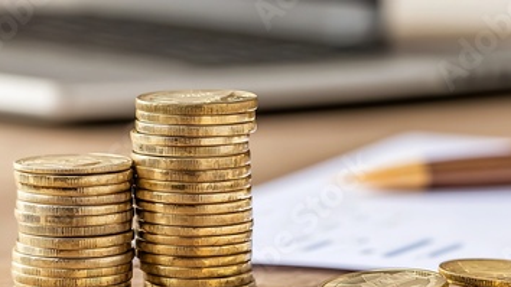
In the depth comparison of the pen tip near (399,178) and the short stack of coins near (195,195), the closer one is the short stack of coins.
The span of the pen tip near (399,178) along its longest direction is 1.9 centimeters.
